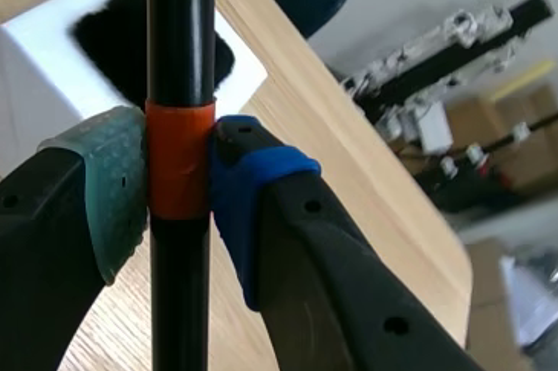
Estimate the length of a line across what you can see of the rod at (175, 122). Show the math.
Physical span ≈ 1.3 cm
Edge pixels: (145, 122), (213, 122)
Span in the image = 213 - 145 = 68 px
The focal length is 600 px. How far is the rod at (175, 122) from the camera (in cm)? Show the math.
Depth = focal length × physical span / span in the image = 600 × 1.3 / 68 = 11.5 cm
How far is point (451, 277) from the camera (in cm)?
63.2
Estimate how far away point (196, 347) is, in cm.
12.6
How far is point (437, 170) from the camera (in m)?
2.218
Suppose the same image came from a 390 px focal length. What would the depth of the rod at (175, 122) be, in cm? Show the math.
Depth = focal length × physical span / span in the image = 390 × 1.3 / 68 = 7.5 cm
